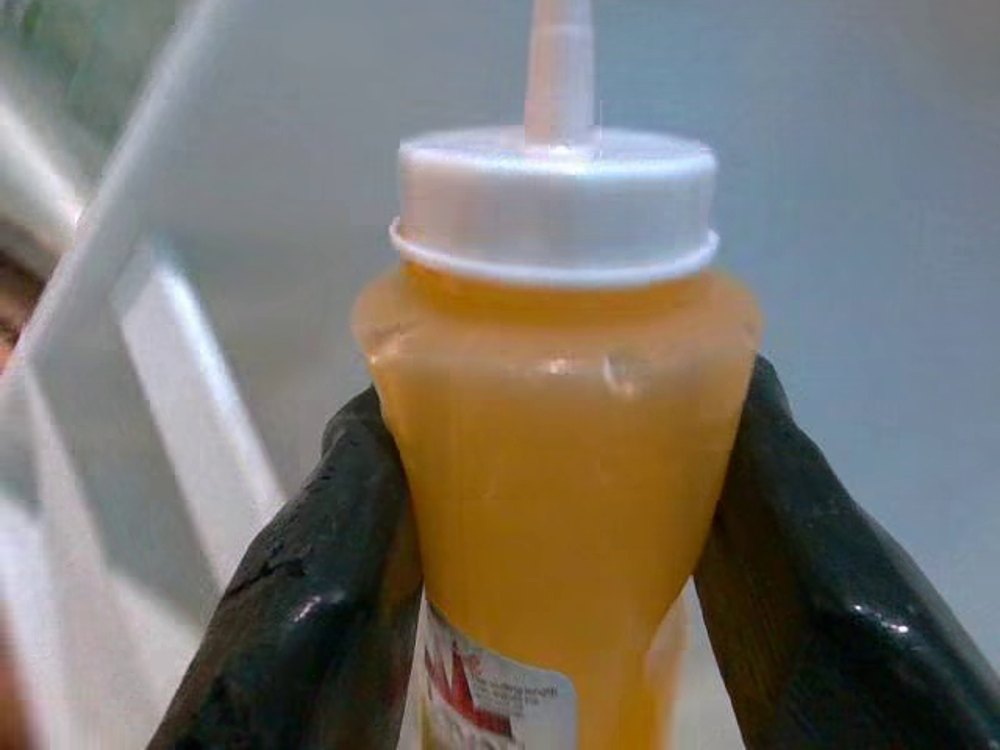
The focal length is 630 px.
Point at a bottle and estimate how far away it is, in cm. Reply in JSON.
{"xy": [560, 350], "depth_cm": 6.0}
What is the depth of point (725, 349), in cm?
6.4
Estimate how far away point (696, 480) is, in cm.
6.7
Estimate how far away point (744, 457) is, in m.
0.07
